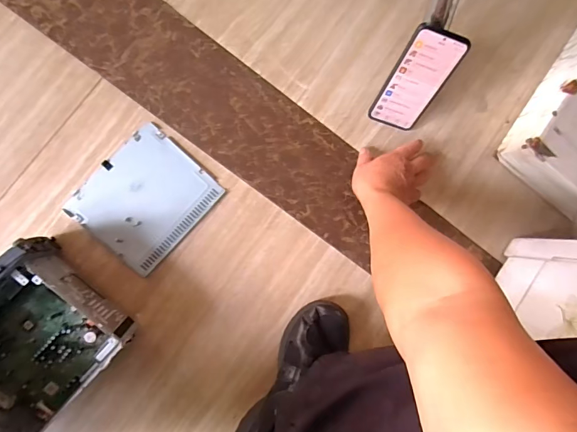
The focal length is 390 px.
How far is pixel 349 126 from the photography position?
25.59 inches

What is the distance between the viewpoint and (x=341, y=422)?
41.2 centimetres

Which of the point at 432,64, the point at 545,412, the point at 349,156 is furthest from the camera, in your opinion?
the point at 349,156

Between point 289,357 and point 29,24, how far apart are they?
0.625m

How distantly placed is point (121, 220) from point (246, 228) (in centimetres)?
18.4

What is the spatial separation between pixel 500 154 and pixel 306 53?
0.372 metres

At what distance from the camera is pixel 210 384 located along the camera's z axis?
59.4cm

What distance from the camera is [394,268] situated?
1.207 ft

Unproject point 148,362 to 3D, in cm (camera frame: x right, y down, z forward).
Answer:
(-20.8, 21.8, 58.5)

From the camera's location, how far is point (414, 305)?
31.9cm

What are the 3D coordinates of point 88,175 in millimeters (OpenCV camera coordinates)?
(-297, -60, 583)

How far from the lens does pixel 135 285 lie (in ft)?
1.918

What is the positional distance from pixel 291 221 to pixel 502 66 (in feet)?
1.530

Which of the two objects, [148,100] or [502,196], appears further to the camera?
[502,196]

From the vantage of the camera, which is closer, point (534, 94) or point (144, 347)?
point (144, 347)

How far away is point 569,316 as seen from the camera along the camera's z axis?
0.479m

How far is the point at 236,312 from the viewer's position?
23.76 inches

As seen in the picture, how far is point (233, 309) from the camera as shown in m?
0.603

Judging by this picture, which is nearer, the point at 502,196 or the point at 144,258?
the point at 144,258

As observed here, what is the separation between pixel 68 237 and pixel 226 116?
296 mm

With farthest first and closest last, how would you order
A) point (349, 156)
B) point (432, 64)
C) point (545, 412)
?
1. point (349, 156)
2. point (432, 64)
3. point (545, 412)

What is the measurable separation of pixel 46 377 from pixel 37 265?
178 mm

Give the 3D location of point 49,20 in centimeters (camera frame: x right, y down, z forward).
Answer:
(-35.8, -29.3, 58.9)
